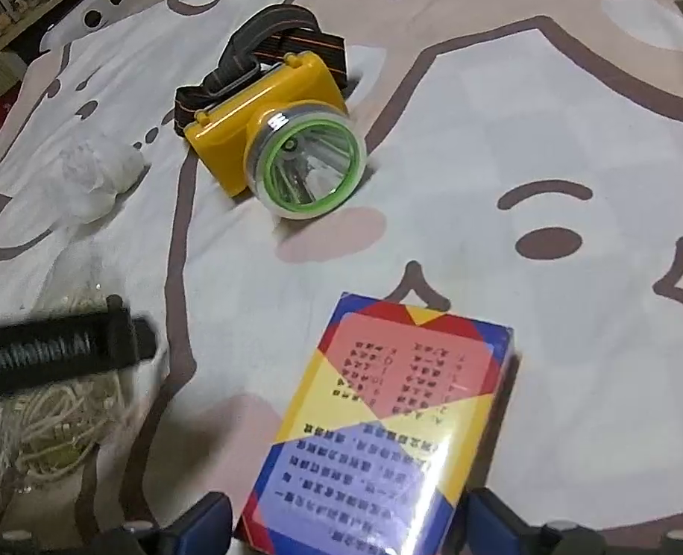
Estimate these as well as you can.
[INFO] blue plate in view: false
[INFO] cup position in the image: cup not visible
[INFO] yellow headlamp position in the image: (280,135)
[INFO] crumpled white bag in view: true
[INFO] coloured box visible: true
[INFO] camera-to-surface at (267,342) distance: 206 mm
[INFO] the surface at (31,115) camera distance: 492 mm
